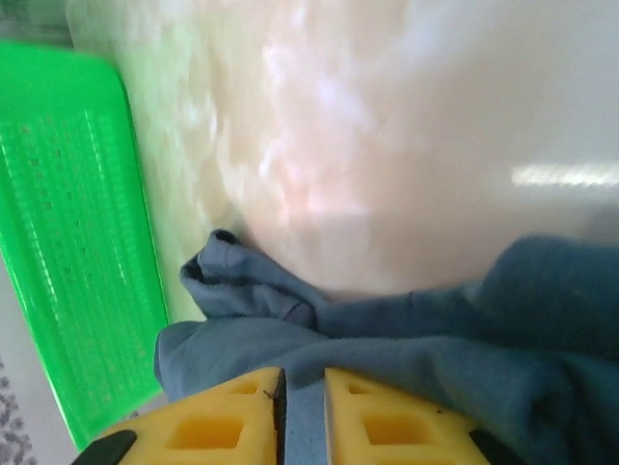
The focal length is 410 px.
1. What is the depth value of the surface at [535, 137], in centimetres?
6.8 centimetres
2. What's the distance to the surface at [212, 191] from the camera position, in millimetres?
201 millimetres
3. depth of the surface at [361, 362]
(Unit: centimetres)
8.7 centimetres
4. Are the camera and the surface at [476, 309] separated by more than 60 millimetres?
yep
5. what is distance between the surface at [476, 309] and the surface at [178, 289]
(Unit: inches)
10.8 inches
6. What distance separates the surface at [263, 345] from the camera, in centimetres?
12.4 centimetres
